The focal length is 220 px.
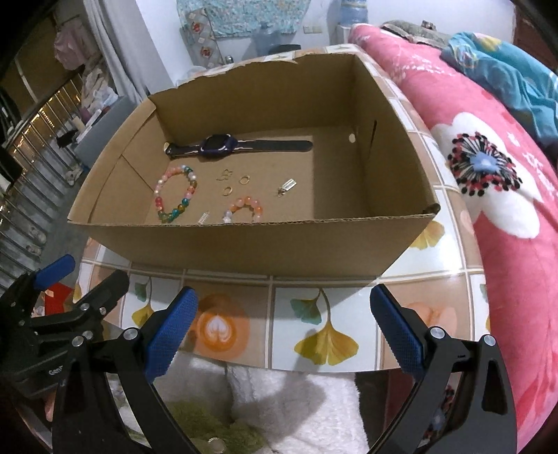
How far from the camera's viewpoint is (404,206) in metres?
0.12

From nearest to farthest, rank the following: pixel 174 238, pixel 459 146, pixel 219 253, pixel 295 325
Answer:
pixel 174 238 → pixel 219 253 → pixel 295 325 → pixel 459 146

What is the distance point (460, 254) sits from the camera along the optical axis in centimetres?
15.7

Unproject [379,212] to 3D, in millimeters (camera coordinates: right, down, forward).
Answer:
(79, -15, 167)

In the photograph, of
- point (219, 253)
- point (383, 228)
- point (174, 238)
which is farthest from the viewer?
point (219, 253)

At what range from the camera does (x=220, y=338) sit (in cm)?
17.3

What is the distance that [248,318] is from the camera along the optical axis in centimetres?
17.9

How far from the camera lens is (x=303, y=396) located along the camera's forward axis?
0.475ft

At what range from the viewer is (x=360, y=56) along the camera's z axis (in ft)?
1.28

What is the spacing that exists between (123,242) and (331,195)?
20.8cm

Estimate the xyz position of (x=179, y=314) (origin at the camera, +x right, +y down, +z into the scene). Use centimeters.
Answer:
(-4.9, 3.9, 8.5)

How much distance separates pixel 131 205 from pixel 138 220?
0.02m

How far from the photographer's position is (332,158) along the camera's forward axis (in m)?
0.24

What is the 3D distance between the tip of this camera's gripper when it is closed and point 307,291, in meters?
0.06

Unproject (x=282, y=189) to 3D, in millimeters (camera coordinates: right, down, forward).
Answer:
(-3, -45, 234)

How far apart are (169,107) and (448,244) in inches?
15.51

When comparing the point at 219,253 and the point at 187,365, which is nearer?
the point at 219,253

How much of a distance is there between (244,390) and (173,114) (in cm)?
36.4

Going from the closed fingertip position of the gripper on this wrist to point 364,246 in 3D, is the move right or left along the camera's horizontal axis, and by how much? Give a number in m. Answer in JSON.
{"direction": "right", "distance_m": 0.043}

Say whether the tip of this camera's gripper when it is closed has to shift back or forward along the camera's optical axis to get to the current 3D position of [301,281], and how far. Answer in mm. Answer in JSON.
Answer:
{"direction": "forward", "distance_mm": 58}

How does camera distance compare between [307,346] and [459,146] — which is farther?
[459,146]

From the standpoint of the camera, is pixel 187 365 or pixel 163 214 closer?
pixel 187 365

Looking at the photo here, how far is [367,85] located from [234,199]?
0.617 ft

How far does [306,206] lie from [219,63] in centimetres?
209.8

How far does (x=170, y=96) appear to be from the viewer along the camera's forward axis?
0.23 metres

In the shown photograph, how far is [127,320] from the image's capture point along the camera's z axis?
19.2 cm

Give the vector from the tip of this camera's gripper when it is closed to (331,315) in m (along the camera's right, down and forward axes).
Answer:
(0.038, 0.035, 0.039)
